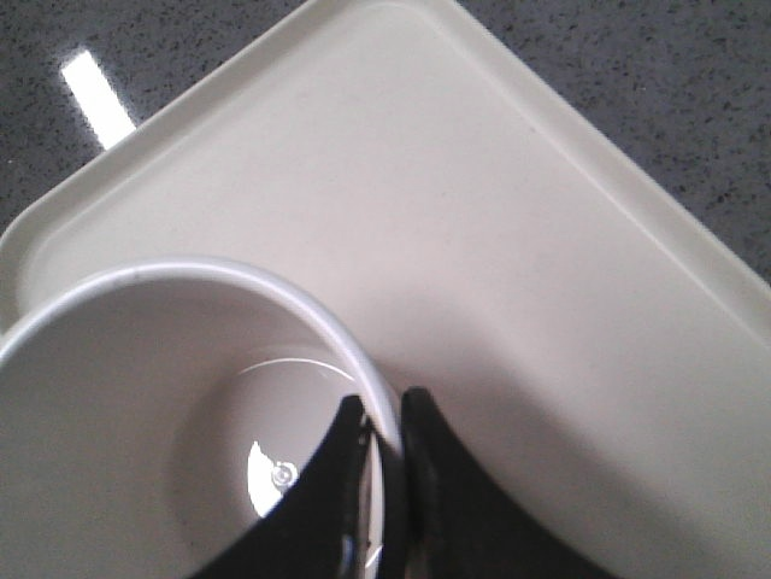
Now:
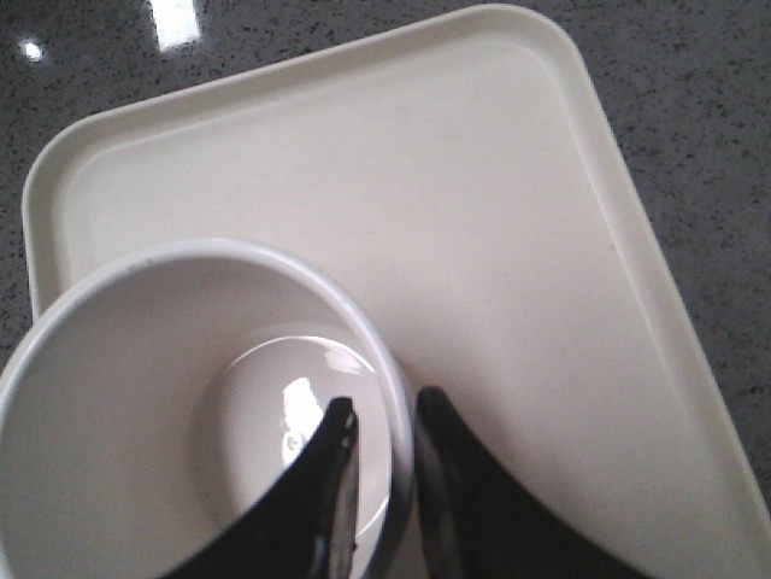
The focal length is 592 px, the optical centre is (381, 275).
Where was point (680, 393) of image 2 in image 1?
[648, 228]
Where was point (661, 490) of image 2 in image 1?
[669, 323]
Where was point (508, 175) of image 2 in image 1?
[416, 109]
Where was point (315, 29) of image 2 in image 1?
[206, 65]
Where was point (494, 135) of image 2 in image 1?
[391, 82]
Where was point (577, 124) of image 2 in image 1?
[460, 42]
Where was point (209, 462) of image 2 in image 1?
[208, 450]
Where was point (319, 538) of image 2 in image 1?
on the gripper
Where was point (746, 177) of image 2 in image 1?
[631, 23]
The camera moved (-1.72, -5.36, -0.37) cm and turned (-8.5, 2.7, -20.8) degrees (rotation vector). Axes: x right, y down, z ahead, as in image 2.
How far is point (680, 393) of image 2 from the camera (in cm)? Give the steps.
In image 1: (648, 228)
Lens distortion: small
Corrected for the turn = (648, 228) rotated by (8.5, -2.7, 20.8) degrees = (633, 235)
Parallax in y = 235 - 393 = -158 px
Pixels from centre = 235 - 275 = -40 px
Depth = (focal length · move down - pixels from centre · move ahead) / parallax = (592 · (-5.36) - (-40) · (-0.37)) / (-158) = (-3173.12 - 14.8) / (-158) = -3187.92 / (-158) = 20.2 cm
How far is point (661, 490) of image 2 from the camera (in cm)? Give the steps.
In image 1: (669, 323)
Lens distortion: small
Corrected for the turn = (669, 323) rotated by (8.5, -2.7, 20.8) degrees = (613, 328)
Parallax in y = 328 - 490 = -162 px
Pixels from centre = 328 - 275 = 53 px
Depth = (focal length · move down - pixels from centre · move ahead) / parallax = (592 · (-5.36) - 53 · (-0.37)) / (-162) = (-3173.12 - (-19.61)) / (-162) = -3153.51 / (-162) = 19.5 cm
